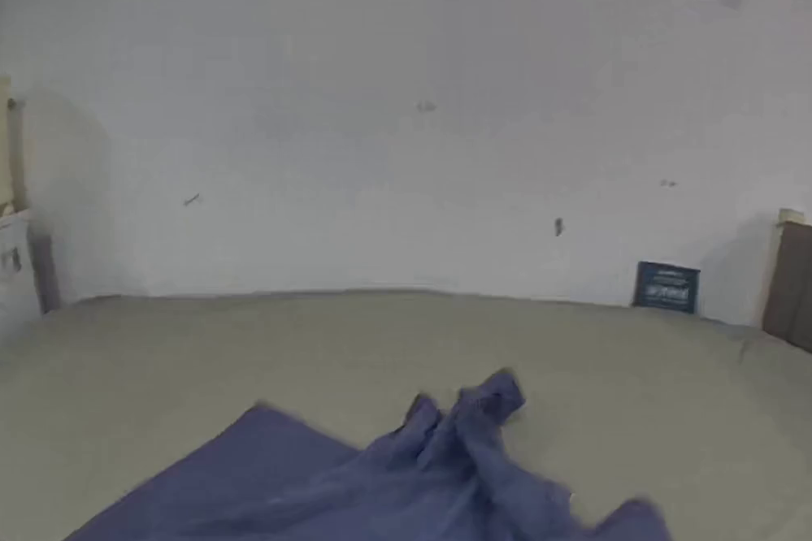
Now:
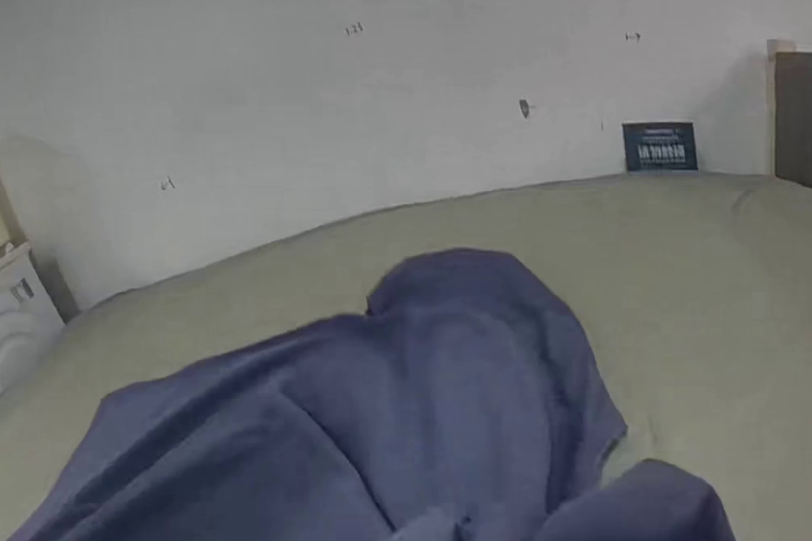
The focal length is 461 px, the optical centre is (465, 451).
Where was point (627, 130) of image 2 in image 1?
[642, 267]
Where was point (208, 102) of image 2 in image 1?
[262, 131]
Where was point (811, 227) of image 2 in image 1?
[804, 387]
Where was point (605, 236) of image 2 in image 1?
[638, 370]
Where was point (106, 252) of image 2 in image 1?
[106, 248]
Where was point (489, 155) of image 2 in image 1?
[515, 262]
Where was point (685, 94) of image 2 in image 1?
[697, 243]
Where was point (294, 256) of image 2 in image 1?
[321, 314]
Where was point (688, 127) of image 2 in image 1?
[695, 274]
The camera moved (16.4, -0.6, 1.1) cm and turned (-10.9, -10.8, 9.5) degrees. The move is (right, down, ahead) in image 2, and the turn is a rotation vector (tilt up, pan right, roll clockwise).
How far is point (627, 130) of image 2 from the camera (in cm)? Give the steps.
In image 1: (642, 267)
Lens distortion: too large to triangulate
Depth: about 86.0 cm
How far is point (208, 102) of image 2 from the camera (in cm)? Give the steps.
In image 1: (262, 131)
Lens distortion: too large to triangulate
Depth: about 83.0 cm
